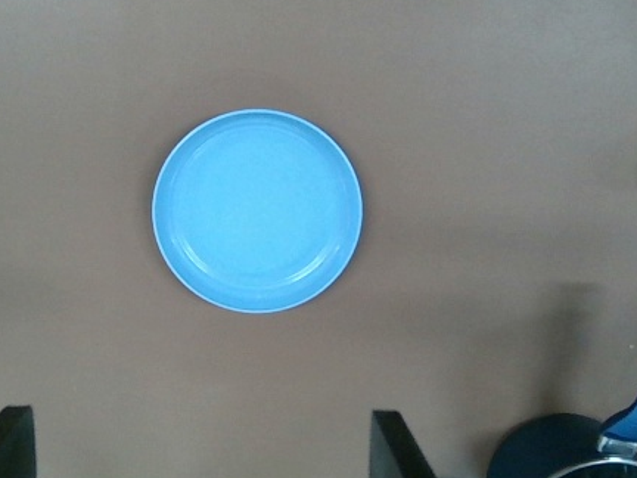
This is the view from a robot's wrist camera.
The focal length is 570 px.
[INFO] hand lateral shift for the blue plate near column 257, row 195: 1.0 inches to the right
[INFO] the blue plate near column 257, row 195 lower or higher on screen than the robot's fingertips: higher
